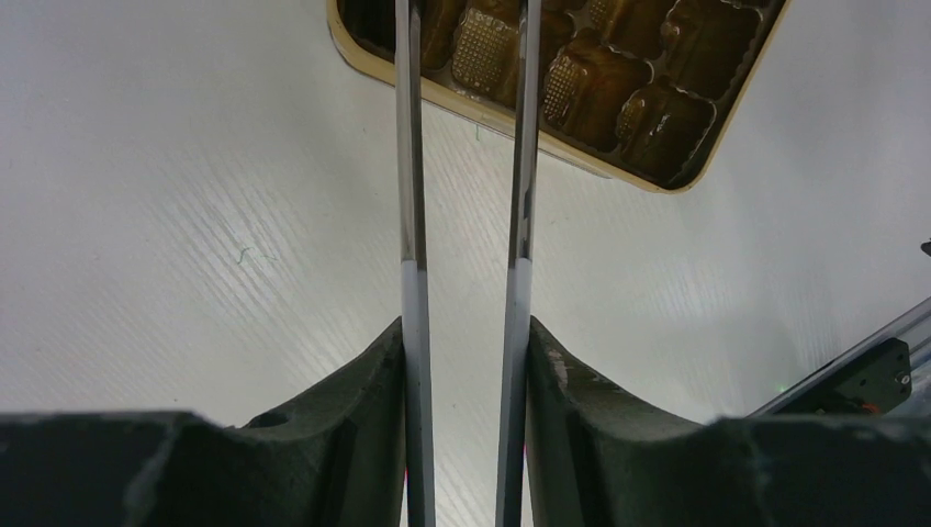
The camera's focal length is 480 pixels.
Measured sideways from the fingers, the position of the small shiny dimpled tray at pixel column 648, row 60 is 3.1 inches to the right.
